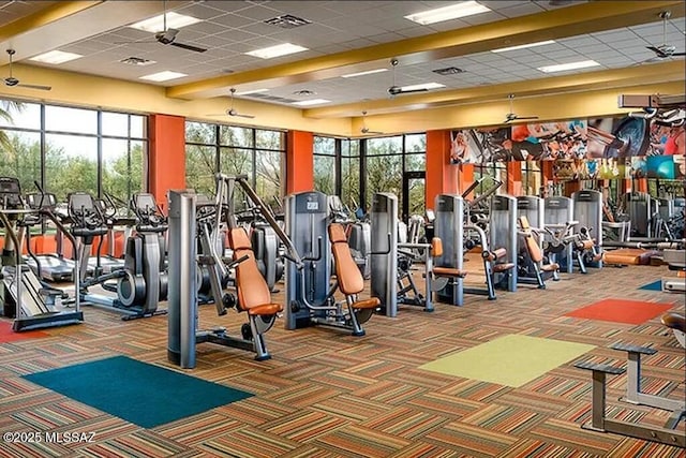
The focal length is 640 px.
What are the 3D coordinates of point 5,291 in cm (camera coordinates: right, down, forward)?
(-377, 70, 714)

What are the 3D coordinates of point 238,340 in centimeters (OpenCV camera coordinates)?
(-89, 95, 543)

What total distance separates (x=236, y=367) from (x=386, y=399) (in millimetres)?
1363

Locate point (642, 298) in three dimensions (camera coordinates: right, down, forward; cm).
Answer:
(401, 93, 854)

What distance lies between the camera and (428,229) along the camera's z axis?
9.36 metres

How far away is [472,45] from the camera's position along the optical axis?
8516 mm

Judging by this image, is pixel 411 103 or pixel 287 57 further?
pixel 411 103

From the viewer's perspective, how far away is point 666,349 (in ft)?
18.4

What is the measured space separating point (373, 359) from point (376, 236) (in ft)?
7.07

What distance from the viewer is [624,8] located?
6.99 meters

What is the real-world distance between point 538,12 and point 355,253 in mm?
4241

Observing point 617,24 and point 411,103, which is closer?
point 617,24

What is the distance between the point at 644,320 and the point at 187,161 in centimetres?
1004

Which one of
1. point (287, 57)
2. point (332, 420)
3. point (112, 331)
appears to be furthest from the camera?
point (287, 57)

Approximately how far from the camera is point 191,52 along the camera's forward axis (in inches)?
386

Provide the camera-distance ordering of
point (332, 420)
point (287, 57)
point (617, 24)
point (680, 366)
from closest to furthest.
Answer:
point (332, 420), point (680, 366), point (617, 24), point (287, 57)

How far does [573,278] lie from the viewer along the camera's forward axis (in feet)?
35.6

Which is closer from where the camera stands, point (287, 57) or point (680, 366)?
point (680, 366)

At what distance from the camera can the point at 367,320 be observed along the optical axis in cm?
633

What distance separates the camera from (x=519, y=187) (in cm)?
1522

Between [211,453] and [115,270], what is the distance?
476cm

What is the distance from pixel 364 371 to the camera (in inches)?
195

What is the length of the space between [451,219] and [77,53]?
6.40 meters
